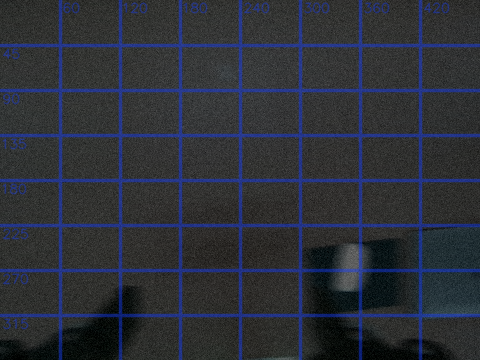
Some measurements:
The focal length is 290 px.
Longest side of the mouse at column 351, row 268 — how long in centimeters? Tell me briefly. Around 11.2 cm, longest side.
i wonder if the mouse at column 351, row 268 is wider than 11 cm no
